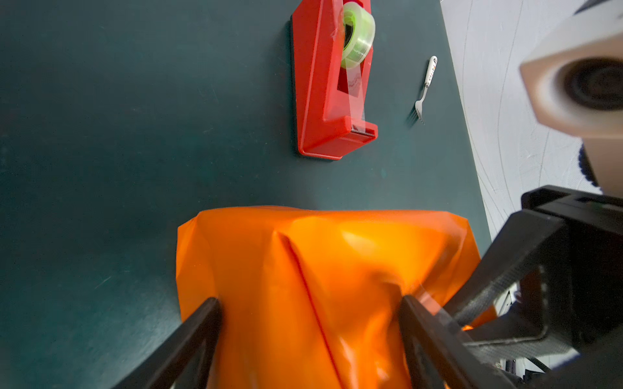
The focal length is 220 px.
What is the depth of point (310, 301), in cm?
7.8
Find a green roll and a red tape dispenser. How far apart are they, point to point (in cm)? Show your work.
Green roll: at (360, 26), depth ~ 18.9 cm
Red tape dispenser: at (332, 25), depth ~ 19.3 cm
Difference in the image plane ~ 2.4 cm
Depth difference = 19.3 - 18.9 = 0.4 cm
Straight-line distance = sqrt(difference in the image plane**2 + depth difference**2) = sqrt(2.4**2 + 0.4**2) = 2.4 cm
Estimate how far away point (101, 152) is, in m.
0.141
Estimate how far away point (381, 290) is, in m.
0.089
